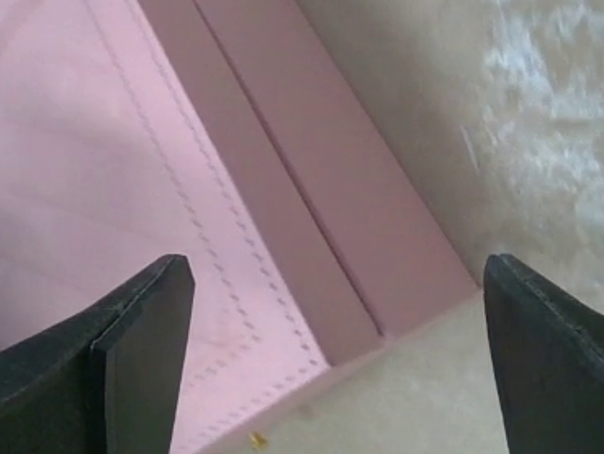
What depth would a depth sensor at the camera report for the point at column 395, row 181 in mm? Around 271 mm.
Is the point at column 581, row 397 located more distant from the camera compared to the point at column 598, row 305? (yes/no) No.
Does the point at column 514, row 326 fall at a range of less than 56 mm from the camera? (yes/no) No.
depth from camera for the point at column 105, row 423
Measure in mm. Around 97 mm.
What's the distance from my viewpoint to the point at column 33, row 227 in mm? Around 243 mm.
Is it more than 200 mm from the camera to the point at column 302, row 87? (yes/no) Yes.
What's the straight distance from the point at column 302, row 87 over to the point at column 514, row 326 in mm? Around 157 mm.
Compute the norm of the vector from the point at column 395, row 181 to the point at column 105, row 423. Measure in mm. Around 190 mm.
